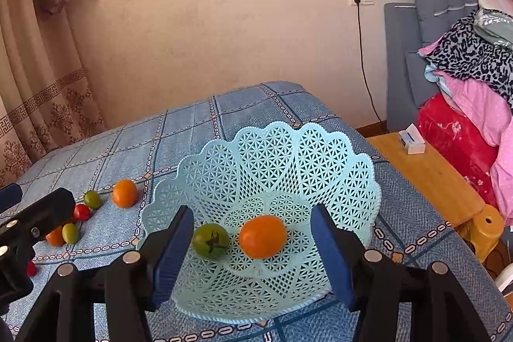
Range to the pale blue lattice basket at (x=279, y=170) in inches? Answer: Roughly 10.8 inches.
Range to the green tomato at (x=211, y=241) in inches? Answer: Roughly 7.9 inches.
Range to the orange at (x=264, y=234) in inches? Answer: Roughly 7.5 inches.
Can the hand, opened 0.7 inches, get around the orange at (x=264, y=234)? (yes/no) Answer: no
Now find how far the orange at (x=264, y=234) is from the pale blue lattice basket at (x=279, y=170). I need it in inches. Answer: Roughly 3.9 inches.
